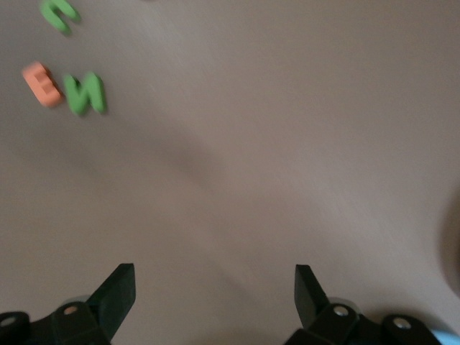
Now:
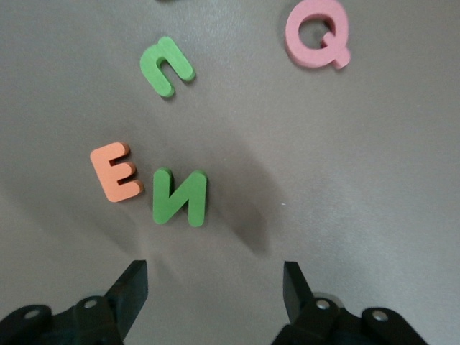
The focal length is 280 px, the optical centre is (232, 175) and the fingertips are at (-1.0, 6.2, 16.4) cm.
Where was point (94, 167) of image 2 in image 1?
[25, 80]
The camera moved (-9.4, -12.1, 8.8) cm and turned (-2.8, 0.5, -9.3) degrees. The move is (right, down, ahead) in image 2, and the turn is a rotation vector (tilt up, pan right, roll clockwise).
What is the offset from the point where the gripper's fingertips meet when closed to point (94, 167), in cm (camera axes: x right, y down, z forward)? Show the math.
In image 1: (25, 80)
Lens distortion: small
Corrected for the turn = (25, 80) rotated by (2.8, -0.5, 9.3) degrees = (37, 30)
Disparity in y = 30 - 167 = -137 px
Pixels from centre = 30 - 175 = -145 px
Depth = (focal length · move down - pixels from centre · move ahead) / disparity = (280 · (-12.1) - (-145) · 8.8) / (-137) = (-3388 - (-1276)) / (-137) = -2112 / (-137) = 15.4 cm
Right of the camera = (x - centre x) · depth / focal length = (94 - 232) · 15.4 / 280 = -7.6 cm
Down from the camera = (y - centre y) · depth / focal length = (167 - 175) · 15.4 / 280 = -0.4 cm
Offset = (right, down, depth) - fingertips = (-7.6, -0.4, 15.4) - (-1.0, 6.2, 16.4) = (-6.6, -6.6, -1.0) cm
Would closing now pinch that exact spot? no
